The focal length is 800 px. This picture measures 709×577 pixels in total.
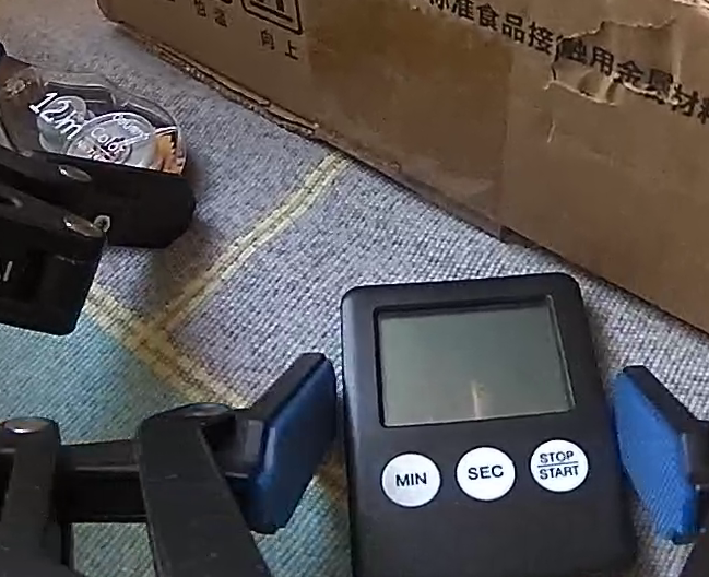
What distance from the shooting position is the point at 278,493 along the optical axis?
0.341 ft

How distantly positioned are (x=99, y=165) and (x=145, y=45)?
8.9 cm

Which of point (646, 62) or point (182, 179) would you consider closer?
point (646, 62)

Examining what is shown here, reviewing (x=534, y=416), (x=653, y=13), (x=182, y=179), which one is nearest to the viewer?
(x=653, y=13)

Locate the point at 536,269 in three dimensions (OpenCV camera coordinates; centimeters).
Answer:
(4.1, -0.4, 18.2)

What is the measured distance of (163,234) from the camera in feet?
0.624

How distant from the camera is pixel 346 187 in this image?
202 mm

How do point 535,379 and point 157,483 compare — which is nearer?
point 157,483

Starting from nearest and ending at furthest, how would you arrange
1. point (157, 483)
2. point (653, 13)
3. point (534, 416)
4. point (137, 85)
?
point (157, 483)
point (653, 13)
point (534, 416)
point (137, 85)

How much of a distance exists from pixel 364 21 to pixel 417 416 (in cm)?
8.2

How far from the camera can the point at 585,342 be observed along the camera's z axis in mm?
148

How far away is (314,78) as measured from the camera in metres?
0.192

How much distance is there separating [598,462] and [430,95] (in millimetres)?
83

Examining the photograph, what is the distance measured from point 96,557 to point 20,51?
0.565 feet

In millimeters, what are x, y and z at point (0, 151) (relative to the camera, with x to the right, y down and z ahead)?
(-67, -24, 141)

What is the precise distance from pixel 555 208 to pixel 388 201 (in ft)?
0.153

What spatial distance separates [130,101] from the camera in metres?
0.216

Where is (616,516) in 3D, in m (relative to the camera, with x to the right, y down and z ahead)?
(0.042, 0.038, 0.125)

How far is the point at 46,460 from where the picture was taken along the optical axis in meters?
0.087

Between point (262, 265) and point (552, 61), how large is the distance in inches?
3.38

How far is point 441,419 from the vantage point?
0.456ft

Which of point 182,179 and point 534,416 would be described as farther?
point 182,179

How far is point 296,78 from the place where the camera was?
19.7 cm
